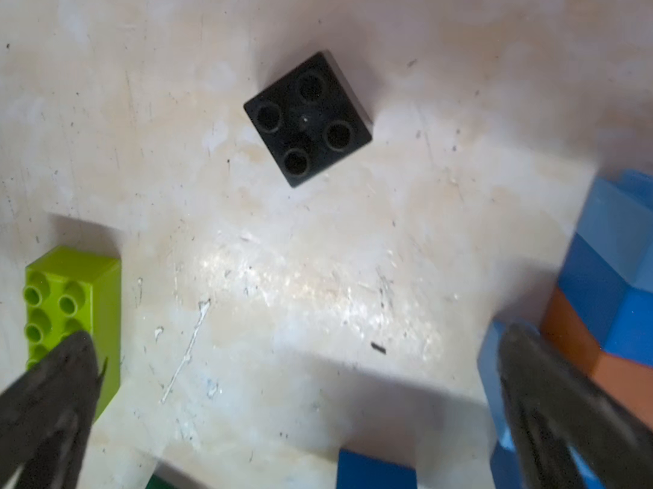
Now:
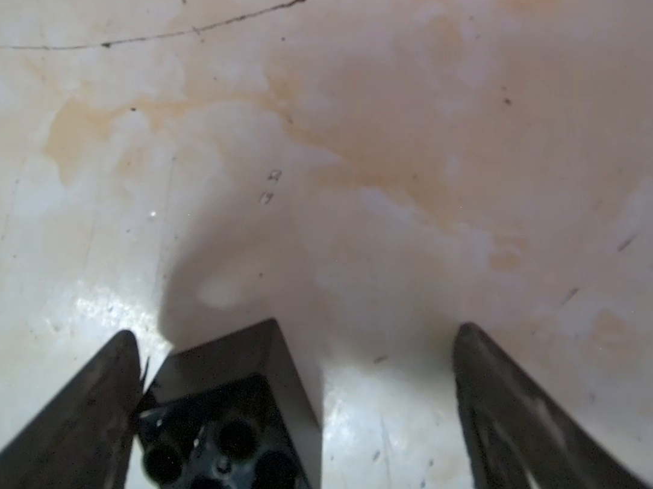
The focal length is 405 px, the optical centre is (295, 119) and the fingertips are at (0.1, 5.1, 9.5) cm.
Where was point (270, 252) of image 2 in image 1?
[322, 3]
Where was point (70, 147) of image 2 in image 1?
out of view
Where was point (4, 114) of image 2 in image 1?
out of view
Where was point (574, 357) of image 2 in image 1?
[554, 29]
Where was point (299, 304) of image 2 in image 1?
[347, 35]
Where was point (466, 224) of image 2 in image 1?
out of view
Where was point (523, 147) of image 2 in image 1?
out of view
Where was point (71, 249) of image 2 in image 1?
[190, 35]
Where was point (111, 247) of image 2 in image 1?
[216, 26]
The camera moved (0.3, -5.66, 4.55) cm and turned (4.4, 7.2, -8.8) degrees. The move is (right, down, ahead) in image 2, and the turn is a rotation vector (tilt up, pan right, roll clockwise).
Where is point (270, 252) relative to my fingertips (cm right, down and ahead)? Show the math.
In image 1: (322, 3)
Lens distortion: small, but non-square pixels can throw off triangulation
Depth by eye ≈ 10.0 cm
Right of the camera ≈ -0.6 cm
Down from the camera ≈ 3.1 cm
From the fingertips = (right, down, depth) - fingertips = (-0.6, 3.1, 10.0) - (0.1, 5.1, 9.5) = (-0.7, -2.0, 0.5) cm
Would the fingertips close on that exact spot? maybe
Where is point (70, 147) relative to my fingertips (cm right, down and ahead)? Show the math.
In image 1: out of view, so can't triangulate
Depth by eye ≈ 10.2 cm
Right of the camera = (x - centre x) * depth / focal length = (70 - 295) * 10.2 / 405 = -5.7 cm
Down from the camera = (y - centre y) * depth / focal length = (147 - 119) * 10.2 / 405 = 0.7 cm
From the fingertips = (right, down, depth) - fingertips = (-5.7, 0.7, 10.2) - (0.1, 5.1, 9.5) = (-5.8, -4.4, 0.7) cm
Would the fingertips close on that exact spot? no
